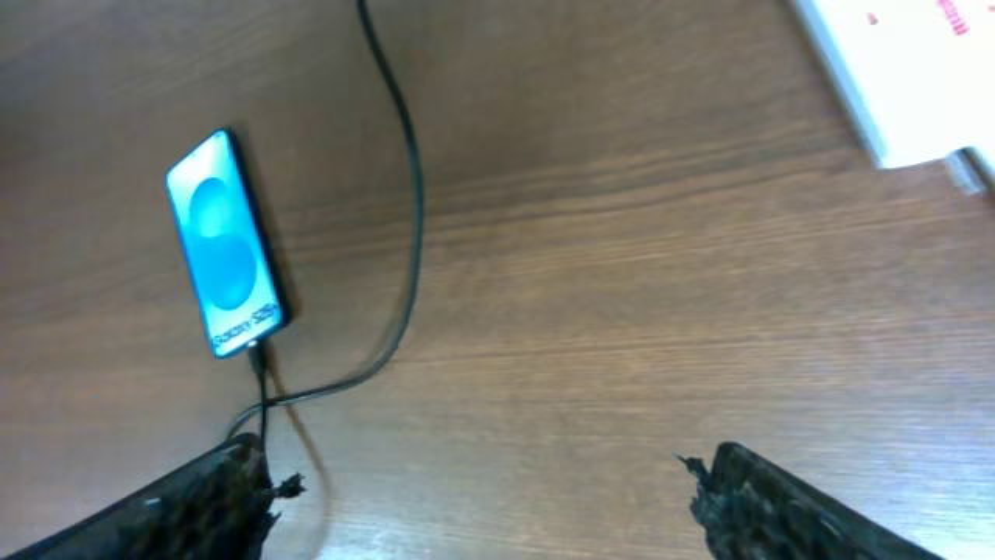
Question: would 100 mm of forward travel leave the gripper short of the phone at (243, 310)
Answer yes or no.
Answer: yes

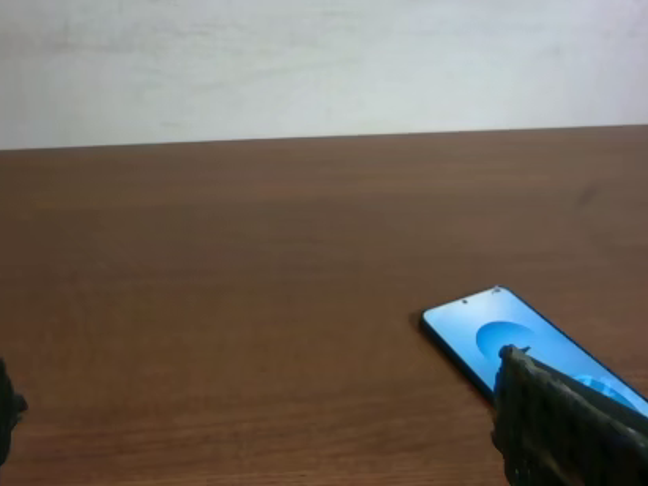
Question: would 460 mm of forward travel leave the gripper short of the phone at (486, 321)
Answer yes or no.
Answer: no

